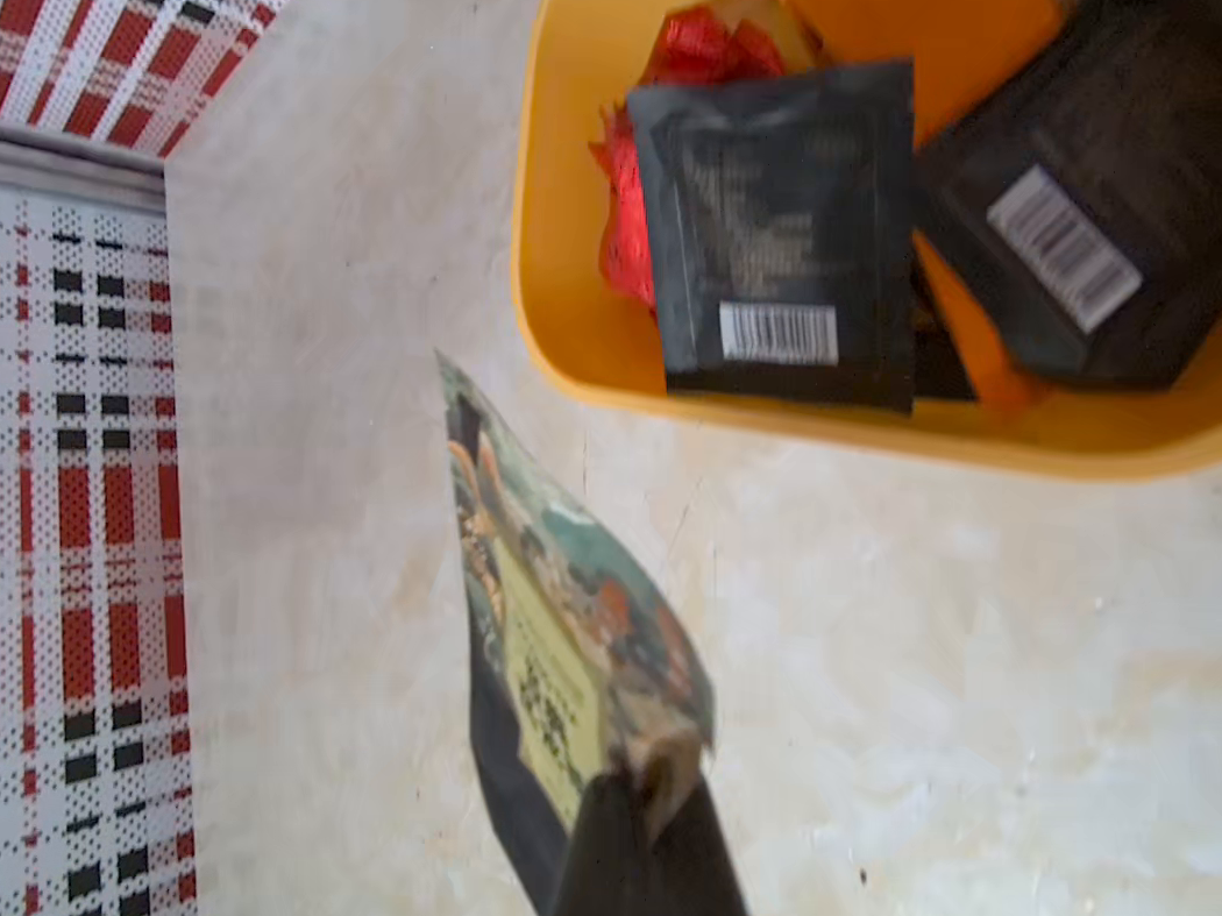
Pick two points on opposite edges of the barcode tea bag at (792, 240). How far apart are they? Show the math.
True size ≈ 7.5 cm
Endpoints: (652, 244), (909, 237)
Size in the image = sqrt((909 - 652)^2 + (244 - 237)^2) = 257 px
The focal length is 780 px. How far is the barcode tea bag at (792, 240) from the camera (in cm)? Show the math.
Distance from the camera = focal length * true size / size in the image = 780 * 7.5 / 257 = 22.8 cm
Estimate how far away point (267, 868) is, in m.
0.552
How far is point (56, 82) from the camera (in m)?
0.647
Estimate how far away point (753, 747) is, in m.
0.294
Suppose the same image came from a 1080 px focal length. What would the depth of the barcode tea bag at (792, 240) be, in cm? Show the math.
Distance from the camera = focal length * true size / size in the image = 1080 * 7.5 / 257 = 31.5 cm
